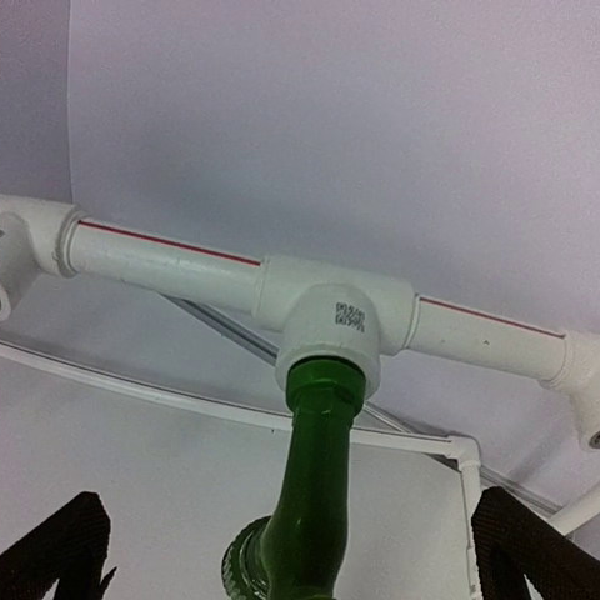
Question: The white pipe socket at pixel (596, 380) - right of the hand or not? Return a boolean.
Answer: True

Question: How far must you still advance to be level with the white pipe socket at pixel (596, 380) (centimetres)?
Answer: Roughly 7.1 centimetres.

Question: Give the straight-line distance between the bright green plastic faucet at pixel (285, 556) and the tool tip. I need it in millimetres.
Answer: Roughly 16 millimetres.

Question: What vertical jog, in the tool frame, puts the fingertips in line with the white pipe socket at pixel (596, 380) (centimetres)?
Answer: Down 2.0 centimetres.

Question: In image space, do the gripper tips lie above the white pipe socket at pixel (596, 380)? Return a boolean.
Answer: False.

